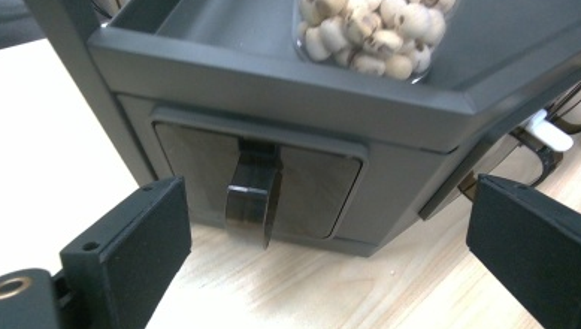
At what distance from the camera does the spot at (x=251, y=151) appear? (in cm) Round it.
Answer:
13
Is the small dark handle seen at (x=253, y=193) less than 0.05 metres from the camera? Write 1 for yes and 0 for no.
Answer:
0
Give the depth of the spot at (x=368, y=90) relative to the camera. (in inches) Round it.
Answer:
4
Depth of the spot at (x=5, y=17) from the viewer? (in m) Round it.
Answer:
1.53
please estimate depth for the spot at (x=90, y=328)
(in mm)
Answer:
61
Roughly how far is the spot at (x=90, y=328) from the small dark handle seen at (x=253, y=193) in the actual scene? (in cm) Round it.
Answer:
7
